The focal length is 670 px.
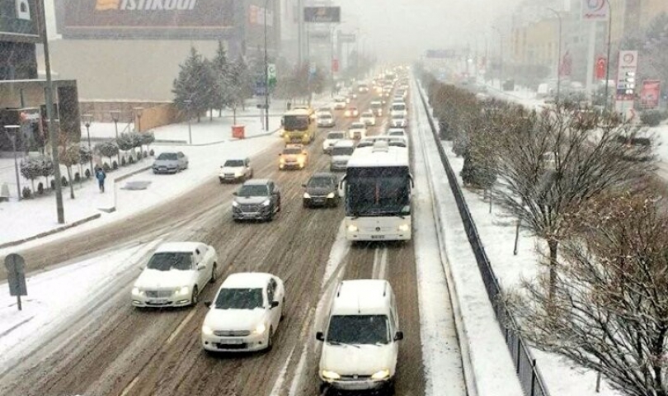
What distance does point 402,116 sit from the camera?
6253cm

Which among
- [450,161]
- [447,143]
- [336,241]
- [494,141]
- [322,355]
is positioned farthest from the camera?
[447,143]

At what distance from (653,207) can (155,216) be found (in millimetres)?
22473

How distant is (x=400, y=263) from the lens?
21000 mm

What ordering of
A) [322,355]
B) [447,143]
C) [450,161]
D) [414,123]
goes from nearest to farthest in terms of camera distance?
1. [322,355]
2. [450,161]
3. [447,143]
4. [414,123]

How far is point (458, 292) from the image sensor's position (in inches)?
695

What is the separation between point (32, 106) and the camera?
4612 centimetres

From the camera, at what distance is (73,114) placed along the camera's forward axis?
53.0m

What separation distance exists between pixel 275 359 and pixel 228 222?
13.6m

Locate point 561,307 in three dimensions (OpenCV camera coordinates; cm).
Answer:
(315, 151, 923)

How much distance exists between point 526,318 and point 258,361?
6161 millimetres

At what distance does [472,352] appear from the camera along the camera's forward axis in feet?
45.3

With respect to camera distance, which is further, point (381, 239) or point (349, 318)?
point (381, 239)

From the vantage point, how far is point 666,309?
809 centimetres

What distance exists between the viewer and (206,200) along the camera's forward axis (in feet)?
105

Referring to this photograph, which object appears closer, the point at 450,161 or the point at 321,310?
the point at 321,310

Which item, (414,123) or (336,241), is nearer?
(336,241)

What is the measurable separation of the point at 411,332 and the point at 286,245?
8.69 m

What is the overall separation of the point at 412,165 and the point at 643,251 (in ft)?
104

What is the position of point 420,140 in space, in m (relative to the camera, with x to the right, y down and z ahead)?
(6.89, -4.58, 53.25)

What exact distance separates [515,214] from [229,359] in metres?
8.85

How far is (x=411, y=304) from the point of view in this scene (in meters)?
17.4

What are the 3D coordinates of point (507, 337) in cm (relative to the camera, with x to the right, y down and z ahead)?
(367, 294, 1410)
